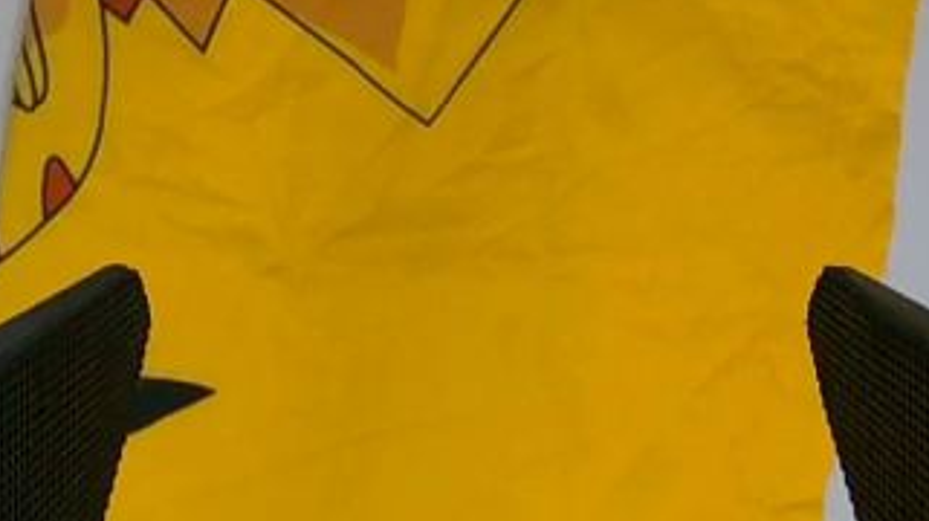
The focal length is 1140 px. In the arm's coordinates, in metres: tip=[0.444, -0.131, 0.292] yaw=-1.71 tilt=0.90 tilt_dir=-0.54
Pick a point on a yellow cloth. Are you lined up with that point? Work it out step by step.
Yellow cloth: pixel (481, 178)
Going straight down, the gripper lands at: (136, 157)
Gap right in the picture ≈ 0.130 m
Gap up in the picture ≈ -0.012 m
Picture right, in the arm's axes = (cos(yaw), sin(yaw)) = (cos(-1.71), sin(-1.71)) = (-0.139, -0.990)
Picture up, in the arm's axes = (-sin(yaw), cos(yaw)) = (0.990, -0.139)
Move = gap right * picture right + gap up * picture up = 0.130 * (-0.139, -0.990) + (-0.012) * (0.990, -0.139) = (-0.030, -0.127) m
Goal = tip + move = (0.444, -0.131) + (-0.030, -0.127) = (0.414, -0.258) m
Distance to move = sqrt((-0.030)^2 + (-0.127)^2) = 0.130 m
Lined up (within 0.02 m)? 0.130 >= 0.02, so no
